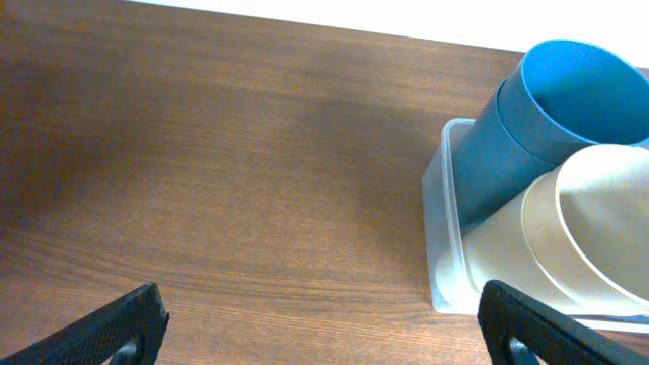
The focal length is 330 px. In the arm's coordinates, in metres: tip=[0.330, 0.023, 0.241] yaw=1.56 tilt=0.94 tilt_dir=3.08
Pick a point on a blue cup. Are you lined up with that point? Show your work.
Blue cup: at (573, 99)
Going straight down, the gripper lands at: (306, 338)
Gap right in the picture ~ 0.207 m
Gap up in the picture ~ 0.168 m
Picture right, in the arm's axes = (cos(yaw), sin(yaw)) = (cos(1.56), sin(1.56)) = (0.011, 1.000)
Picture up, in the arm's axes = (-sin(yaw), cos(yaw)) = (-1.000, 0.011)
Move = gap right * picture right + gap up * picture up = 0.207 * (0.011, 1.000) + 0.168 * (-1.000, 0.011) = (-0.166, 0.209) m
Target = tip + move = (0.330, 0.023) + (-0.166, 0.209) = (0.164, 0.232) m
Distance to move = sqrt((-0.166)**2 + 0.209**2) = 0.267 m
Lined up (within 0.02 m)? 0.267 >= 0.02, so no
